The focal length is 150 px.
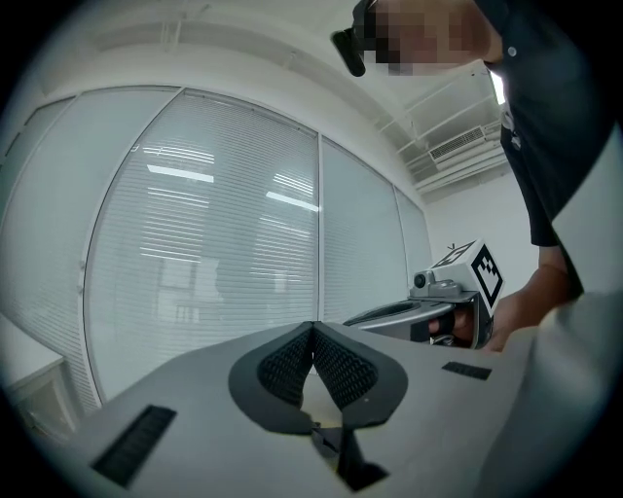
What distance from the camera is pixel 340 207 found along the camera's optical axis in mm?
972

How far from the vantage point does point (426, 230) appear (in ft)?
6.635

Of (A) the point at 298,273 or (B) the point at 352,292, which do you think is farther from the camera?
(B) the point at 352,292

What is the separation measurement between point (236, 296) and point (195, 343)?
0.265 meters

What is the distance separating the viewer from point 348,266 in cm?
90.3

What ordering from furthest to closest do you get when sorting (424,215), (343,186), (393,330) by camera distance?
(424,215) → (343,186) → (393,330)

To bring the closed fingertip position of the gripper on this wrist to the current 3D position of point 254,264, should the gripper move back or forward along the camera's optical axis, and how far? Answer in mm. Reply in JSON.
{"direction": "forward", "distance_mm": 514}

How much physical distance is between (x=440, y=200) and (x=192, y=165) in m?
3.109

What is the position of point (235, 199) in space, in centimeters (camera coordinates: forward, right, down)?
(62.4, -36.3, -23.7)

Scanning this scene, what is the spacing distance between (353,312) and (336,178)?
94.4 cm

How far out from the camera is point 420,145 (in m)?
1.831

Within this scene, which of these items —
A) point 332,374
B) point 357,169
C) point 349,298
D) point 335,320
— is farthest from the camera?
point 357,169

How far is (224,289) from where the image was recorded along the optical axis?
0.540 m

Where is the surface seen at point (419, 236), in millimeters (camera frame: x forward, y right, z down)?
(1729, 1438, -182)

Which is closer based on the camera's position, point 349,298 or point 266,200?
point 266,200

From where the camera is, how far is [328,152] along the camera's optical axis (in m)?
1.048

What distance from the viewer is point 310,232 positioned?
31.79 inches

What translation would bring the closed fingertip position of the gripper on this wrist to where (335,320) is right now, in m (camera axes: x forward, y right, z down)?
(0.670, 0.122, 0.345)

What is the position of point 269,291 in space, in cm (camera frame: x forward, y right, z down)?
(63.6, -19.5, 18.6)

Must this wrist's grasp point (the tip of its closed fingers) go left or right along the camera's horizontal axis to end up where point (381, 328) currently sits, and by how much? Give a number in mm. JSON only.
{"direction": "right", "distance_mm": 58}

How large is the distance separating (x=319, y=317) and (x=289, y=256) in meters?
0.355

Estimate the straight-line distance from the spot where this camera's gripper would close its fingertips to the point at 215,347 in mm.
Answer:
77

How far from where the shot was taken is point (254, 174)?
698 mm

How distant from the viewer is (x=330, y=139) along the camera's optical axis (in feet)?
3.590

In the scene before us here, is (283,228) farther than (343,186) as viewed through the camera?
No

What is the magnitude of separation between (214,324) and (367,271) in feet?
3.093

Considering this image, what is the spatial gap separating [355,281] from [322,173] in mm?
756
